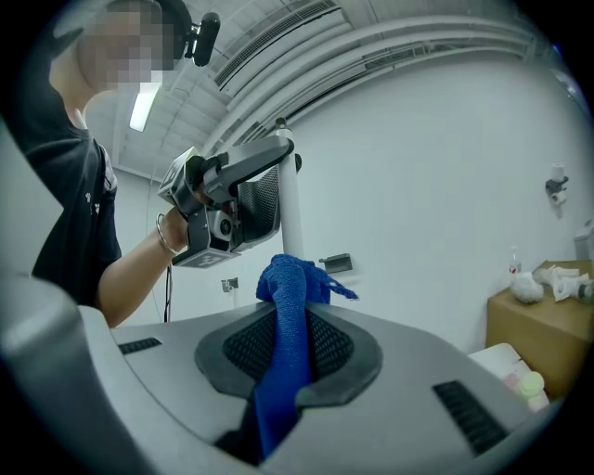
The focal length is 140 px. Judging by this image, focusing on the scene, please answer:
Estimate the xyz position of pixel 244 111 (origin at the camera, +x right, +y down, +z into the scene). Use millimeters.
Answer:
(-489, -1214, 1092)

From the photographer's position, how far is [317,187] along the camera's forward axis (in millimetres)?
1049

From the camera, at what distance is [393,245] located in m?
0.699

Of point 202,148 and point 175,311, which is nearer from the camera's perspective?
point 202,148

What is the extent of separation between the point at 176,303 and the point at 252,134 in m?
2.641

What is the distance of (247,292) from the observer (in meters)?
1.287

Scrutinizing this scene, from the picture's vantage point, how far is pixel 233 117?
43.66 inches

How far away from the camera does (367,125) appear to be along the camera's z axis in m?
0.878

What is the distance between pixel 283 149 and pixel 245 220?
0.093 metres

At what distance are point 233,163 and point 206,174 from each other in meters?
0.037

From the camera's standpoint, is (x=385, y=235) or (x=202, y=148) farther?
(x=202, y=148)

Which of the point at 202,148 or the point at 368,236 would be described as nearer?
the point at 368,236

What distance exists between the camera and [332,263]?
0.814 metres

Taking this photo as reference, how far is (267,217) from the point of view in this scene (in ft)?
0.523

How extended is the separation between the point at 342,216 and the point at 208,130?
2004 millimetres

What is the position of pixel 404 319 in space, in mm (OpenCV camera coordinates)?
(610, 477, 583)

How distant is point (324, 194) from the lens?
3.298 feet
